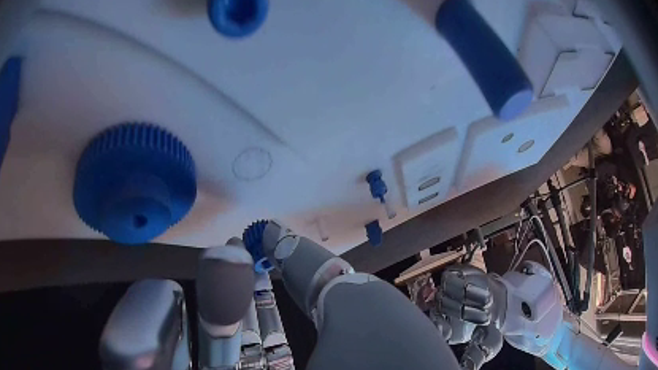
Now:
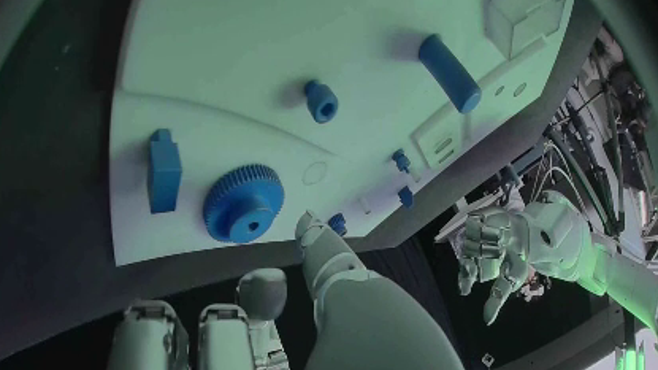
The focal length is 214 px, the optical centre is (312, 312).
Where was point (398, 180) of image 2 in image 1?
[369, 209]
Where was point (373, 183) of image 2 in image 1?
[336, 204]
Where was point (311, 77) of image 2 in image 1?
out of view
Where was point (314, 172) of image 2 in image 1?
[252, 163]
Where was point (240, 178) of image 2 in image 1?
[119, 141]
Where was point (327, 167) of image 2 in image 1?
[272, 161]
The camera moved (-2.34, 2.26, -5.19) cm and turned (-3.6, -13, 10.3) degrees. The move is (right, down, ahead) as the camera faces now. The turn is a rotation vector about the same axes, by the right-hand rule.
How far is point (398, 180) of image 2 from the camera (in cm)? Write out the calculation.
Match in image 1: (369, 209)
Lens distortion: too large to triangulate
Estimated depth: about 24.9 cm
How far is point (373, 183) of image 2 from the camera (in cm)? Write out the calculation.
Match in image 1: (336, 204)
Lens distortion: too large to triangulate
Estimated depth: about 22.7 cm
